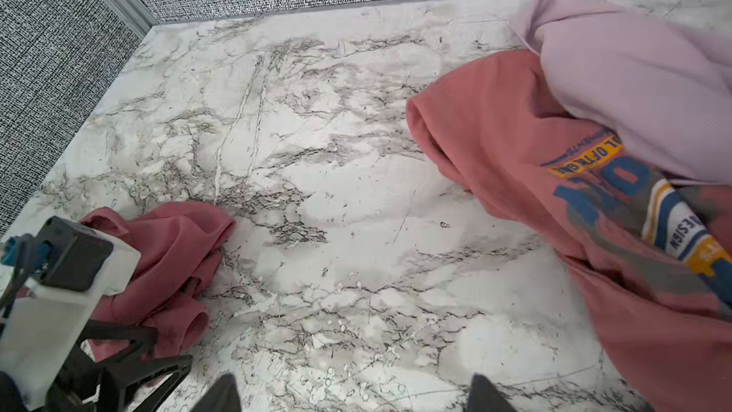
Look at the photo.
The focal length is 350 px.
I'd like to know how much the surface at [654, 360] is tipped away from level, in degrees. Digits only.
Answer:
65
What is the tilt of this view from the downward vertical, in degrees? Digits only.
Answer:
33
